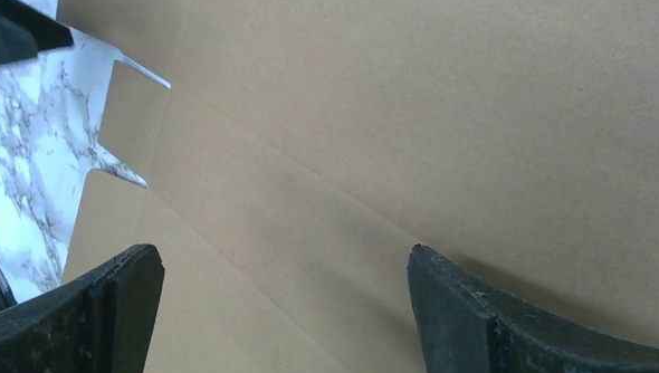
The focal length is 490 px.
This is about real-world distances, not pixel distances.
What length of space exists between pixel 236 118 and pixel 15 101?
303mm

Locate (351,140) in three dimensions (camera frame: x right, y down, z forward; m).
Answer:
(0.008, -0.017, 0.185)

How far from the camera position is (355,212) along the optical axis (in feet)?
0.602

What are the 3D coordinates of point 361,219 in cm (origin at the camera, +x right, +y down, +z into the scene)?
(1.2, 1.2, 18.2)

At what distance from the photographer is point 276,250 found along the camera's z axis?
209 millimetres

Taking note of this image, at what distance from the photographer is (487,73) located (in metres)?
0.153

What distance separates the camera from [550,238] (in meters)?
0.142

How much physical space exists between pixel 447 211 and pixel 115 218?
221 mm

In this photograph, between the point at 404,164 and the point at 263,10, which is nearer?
the point at 404,164

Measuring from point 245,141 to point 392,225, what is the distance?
0.279ft

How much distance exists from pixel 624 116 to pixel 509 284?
56 mm

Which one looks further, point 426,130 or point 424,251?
point 426,130

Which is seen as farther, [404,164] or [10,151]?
[10,151]

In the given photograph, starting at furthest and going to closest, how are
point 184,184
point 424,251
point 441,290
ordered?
point 184,184 > point 424,251 > point 441,290

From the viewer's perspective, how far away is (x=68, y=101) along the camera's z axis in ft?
1.128

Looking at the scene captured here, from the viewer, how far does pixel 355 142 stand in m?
0.184

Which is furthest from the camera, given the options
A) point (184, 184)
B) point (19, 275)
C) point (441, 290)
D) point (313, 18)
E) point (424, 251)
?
point (19, 275)

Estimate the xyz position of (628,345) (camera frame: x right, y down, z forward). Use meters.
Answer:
(0.045, 0.024, 0.075)

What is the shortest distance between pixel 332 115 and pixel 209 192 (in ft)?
0.272

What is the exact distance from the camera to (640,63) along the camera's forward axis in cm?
12.9

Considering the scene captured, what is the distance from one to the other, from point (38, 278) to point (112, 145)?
6.52 inches

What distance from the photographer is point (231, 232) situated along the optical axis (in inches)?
8.96

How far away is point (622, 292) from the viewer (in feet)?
0.429
